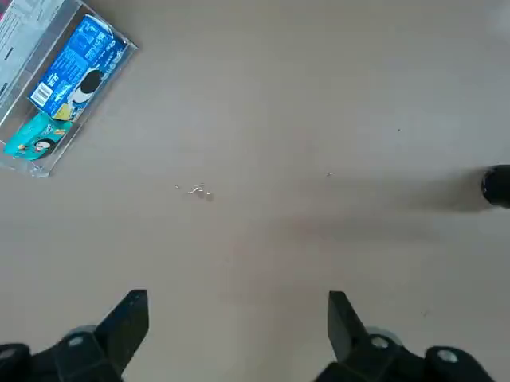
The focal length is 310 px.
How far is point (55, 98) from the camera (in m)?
0.53
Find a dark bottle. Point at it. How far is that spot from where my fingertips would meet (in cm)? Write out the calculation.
Where the fingertips would meet: pixel (240, 295), depth ≈ 15.6 cm
Dark bottle: pixel (496, 178), depth ≈ 59.2 cm
Ahead = object depth - fingertip depth = 59.2 - 15.6 = 43.6 cm
Right of the fingertips ≈ 47.3 cm
Down from the fingertips ≈ -8.3 cm
Total distance = sqrt(ahead^2 + right^2 + down^2) = sqrt(43.6^2 + 47.3^2 + (-8.3)^2) = 64.9 cm
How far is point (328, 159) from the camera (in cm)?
61.7
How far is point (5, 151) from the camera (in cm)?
55.0
